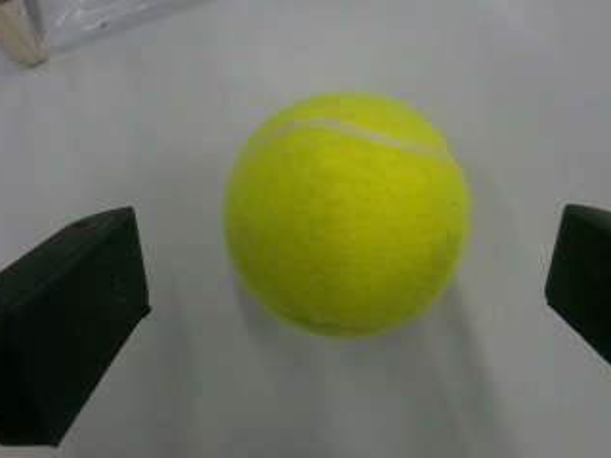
- Determine whether the point at x=392, y=382 is located at a distance greater than 4 inches from the camera.
= yep
- Can you tell how far the point at x=442, y=382 is from the camera in inches?
= 5.6
- How far away from the viewer does the point at x=331, y=31 sit in inches?
= 6.2
- Determine whether the point at x=205, y=279 is located at a distance greater than 8 inches from the camera.
= nope
- depth from camera for the point at x=287, y=37
Answer in inches.
= 6.3
- In terms of distance to the camera, which is greater: the point at x=277, y=73 or the point at x=327, y=250?
= point at x=277, y=73
